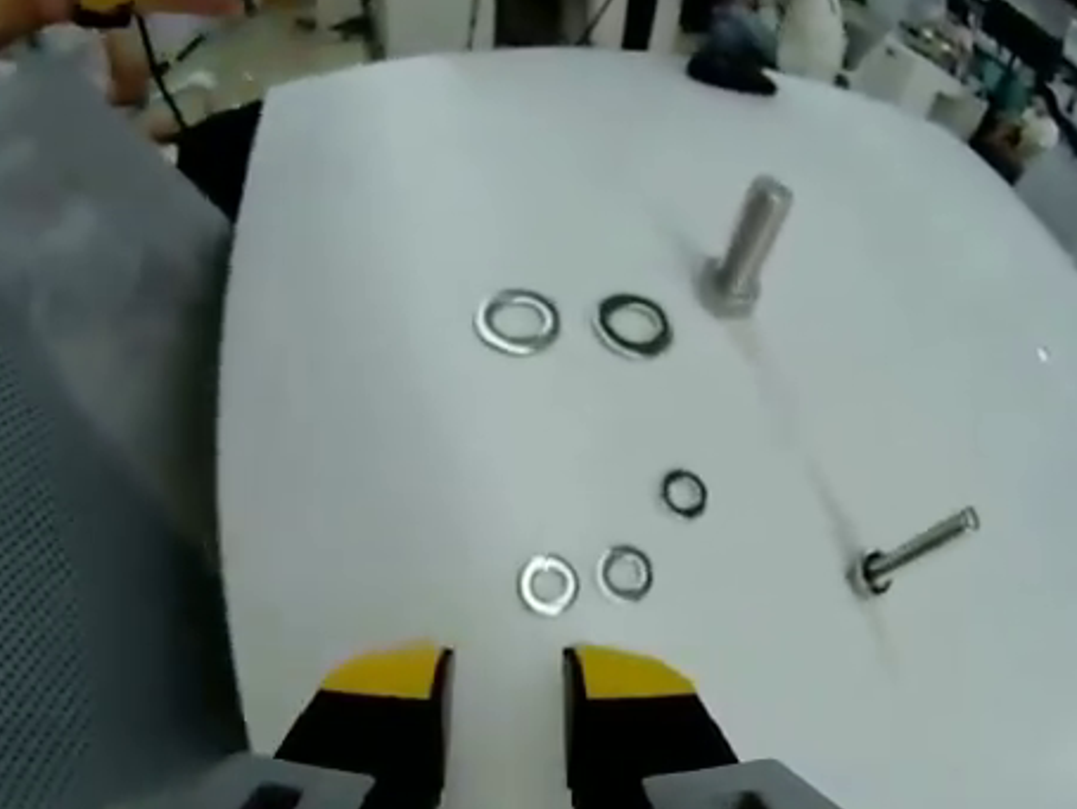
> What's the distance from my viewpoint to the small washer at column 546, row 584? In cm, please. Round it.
15 centimeters.
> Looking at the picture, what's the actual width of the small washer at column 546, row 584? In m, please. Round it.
0.02 meters.
